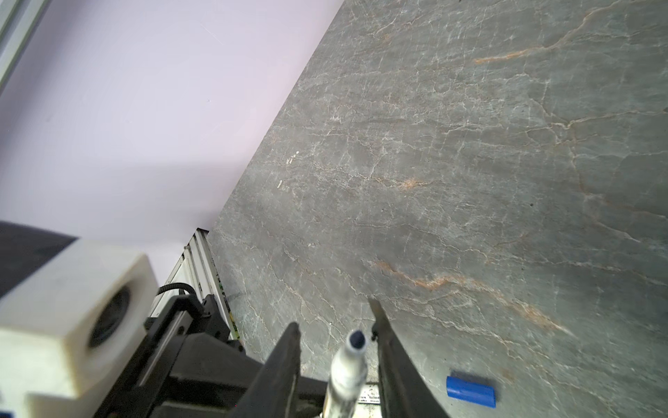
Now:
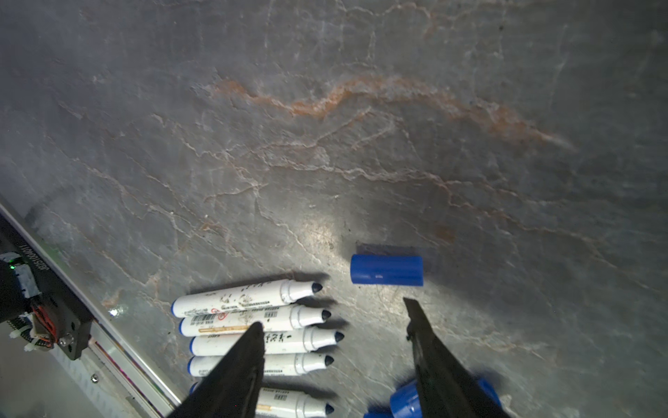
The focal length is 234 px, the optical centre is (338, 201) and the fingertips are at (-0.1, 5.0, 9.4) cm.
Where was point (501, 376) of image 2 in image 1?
out of view
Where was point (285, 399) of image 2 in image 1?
out of view
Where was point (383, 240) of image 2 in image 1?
[467, 371]
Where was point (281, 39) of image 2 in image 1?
[413, 250]
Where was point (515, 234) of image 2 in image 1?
[553, 385]
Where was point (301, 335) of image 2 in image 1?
out of view
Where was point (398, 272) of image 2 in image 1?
[478, 396]
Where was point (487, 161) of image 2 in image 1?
[527, 333]
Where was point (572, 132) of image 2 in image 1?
[571, 326]
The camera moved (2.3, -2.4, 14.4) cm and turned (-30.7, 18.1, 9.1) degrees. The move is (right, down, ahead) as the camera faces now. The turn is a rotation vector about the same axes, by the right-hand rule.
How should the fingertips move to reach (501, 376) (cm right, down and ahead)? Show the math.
Match in image 1: out of view, so can't triangulate
Estimated depth ~ 11.2 cm
Right of the camera ~ 7.8 cm
Down from the camera ~ 7.9 cm
From the fingertips = (right, down, depth) - fingertips = (7.8, 7.9, 11.2) - (-0.1, 5.0, 9.4) = (7.9, 2.9, 1.8) cm
Between the fingers? no
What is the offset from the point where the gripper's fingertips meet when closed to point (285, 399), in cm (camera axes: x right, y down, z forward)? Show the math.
Match in image 1: out of view, so can't triangulate
Estimated depth ~ 15.5 cm
Right of the camera ~ -3.5 cm
Down from the camera ~ 12.3 cm
From the fingertips = (right, down, depth) - fingertips = (-3.5, 12.3, 15.5) - (-0.1, 5.0, 9.4) = (-3.4, 7.3, 6.1) cm
Between the fingers? no
